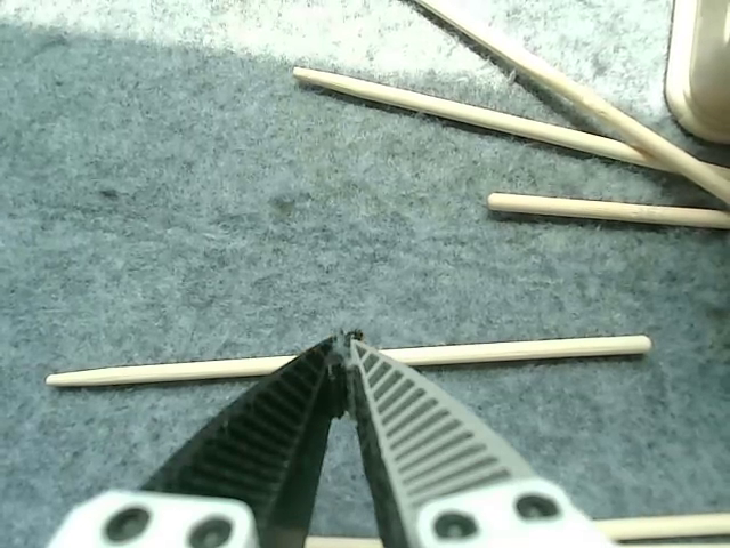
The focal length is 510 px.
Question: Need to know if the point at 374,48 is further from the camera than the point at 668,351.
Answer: yes

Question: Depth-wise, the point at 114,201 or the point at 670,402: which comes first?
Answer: point at 670,402

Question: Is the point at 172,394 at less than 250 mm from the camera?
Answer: yes

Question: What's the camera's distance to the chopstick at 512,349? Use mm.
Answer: 161

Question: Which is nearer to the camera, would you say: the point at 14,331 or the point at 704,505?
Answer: point at 704,505

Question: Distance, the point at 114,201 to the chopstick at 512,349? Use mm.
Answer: 145

